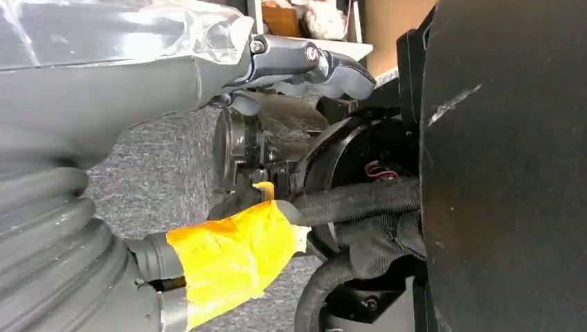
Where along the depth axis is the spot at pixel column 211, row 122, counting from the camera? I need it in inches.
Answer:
approx. 35.7 in
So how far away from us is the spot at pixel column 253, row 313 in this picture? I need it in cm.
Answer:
approx. 92.2 cm
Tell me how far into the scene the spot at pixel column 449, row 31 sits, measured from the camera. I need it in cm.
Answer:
approx. 9.2 cm
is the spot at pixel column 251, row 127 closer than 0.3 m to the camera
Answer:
no
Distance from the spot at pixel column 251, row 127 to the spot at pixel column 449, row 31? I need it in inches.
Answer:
approx. 12.0 in
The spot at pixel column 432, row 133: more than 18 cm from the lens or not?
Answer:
no
